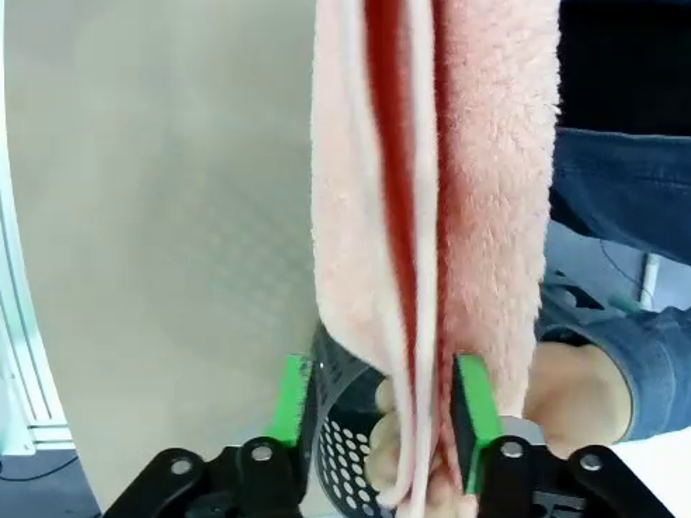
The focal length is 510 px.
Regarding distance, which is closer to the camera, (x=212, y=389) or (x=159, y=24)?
(x=159, y=24)

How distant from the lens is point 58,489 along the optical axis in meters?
1.745

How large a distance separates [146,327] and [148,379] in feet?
0.222

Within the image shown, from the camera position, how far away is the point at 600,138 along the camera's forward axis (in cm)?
44.3

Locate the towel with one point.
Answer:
(433, 148)

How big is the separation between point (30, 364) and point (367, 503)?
21.65 inches

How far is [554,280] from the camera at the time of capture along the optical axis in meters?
1.651

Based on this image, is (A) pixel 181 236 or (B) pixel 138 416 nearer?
(A) pixel 181 236

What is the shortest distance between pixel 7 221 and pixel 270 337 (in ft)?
1.368

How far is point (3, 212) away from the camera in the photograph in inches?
23.69

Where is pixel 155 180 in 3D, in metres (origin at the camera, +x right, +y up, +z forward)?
(-0.202, 0.083, 0.508)

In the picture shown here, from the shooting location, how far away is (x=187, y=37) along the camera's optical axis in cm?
47.5

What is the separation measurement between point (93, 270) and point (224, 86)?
24.7 centimetres

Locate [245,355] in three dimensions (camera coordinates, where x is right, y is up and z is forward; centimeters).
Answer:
(-11.9, -11.4, 58.4)

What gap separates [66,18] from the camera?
439mm

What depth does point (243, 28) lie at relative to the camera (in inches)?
19.10

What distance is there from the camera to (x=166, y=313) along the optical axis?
54.9 cm

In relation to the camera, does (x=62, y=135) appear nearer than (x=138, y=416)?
Yes
